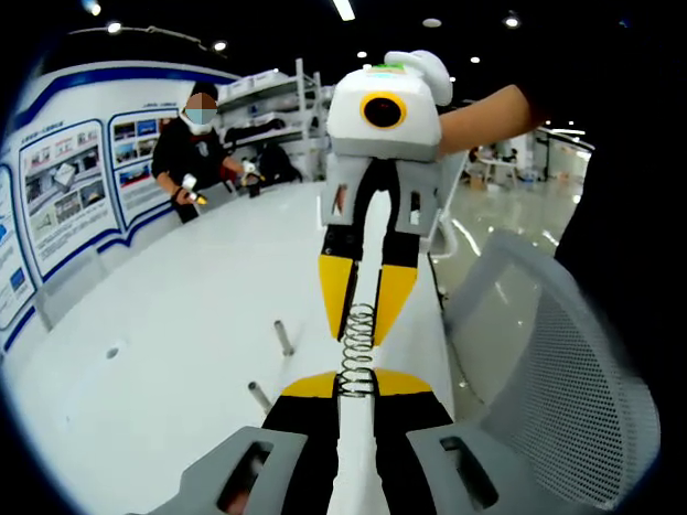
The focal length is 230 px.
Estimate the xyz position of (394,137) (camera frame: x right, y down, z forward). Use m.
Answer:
(0.032, -0.078, 0.134)

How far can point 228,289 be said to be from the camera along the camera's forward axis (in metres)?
0.460

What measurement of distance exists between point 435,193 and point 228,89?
9.624 feet

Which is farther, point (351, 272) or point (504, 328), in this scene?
point (504, 328)

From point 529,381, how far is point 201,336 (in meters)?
0.476

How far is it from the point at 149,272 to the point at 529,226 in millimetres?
3460

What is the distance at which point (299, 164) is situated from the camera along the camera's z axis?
2334mm

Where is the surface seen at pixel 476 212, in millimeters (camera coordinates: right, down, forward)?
(1795, -621, 2749)

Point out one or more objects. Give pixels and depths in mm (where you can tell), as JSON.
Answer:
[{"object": "person", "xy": [193, 147], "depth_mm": 1105}, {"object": "grey mesh chair", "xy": [562, 356]}, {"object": "spring", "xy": [358, 345]}]

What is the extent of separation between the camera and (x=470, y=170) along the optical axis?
418.9 cm

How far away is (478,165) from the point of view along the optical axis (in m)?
4.170

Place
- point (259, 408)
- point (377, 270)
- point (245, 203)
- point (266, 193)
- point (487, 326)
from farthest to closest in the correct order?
point (266, 193) > point (245, 203) > point (377, 270) > point (487, 326) > point (259, 408)

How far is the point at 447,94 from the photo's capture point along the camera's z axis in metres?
0.121

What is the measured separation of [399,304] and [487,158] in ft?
17.960

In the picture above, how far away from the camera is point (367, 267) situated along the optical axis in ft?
1.623

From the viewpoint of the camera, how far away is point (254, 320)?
0.368m

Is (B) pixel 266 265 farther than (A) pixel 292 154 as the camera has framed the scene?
No

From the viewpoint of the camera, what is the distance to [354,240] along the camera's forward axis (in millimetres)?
140
